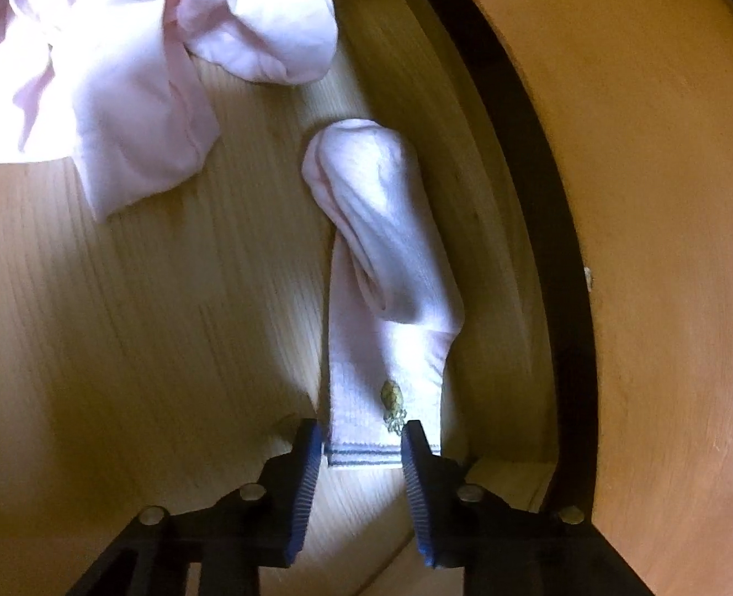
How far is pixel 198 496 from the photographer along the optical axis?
0.303 feet

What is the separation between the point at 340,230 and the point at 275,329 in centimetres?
4.1

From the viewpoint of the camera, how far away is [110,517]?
0.07 metres

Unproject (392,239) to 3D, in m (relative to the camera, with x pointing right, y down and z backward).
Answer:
(0.009, -0.021, -0.118)

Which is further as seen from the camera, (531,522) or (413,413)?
(413,413)

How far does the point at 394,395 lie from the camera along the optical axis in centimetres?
12.5

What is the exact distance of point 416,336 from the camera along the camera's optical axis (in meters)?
0.13

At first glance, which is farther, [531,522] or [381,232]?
[381,232]

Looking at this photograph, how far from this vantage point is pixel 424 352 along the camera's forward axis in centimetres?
13.3

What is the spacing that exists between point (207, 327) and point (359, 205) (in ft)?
0.21

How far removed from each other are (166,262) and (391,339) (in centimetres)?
8.4

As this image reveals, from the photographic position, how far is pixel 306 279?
11.6 centimetres

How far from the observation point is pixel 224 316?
0.10 m

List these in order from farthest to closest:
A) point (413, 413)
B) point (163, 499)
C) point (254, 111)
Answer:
point (413, 413) → point (254, 111) → point (163, 499)

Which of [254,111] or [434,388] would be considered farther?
[434,388]

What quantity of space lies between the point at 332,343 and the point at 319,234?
0.129 feet

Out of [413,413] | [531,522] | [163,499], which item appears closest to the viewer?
[531,522]

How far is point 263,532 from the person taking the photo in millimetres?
57

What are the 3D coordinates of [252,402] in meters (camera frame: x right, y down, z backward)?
(-0.039, 0.035, -0.106)

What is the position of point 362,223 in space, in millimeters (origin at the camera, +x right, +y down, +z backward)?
(-1, -25, -114)

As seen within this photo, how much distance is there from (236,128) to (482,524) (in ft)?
0.45

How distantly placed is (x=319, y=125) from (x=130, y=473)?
141 millimetres

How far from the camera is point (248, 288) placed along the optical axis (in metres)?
0.10
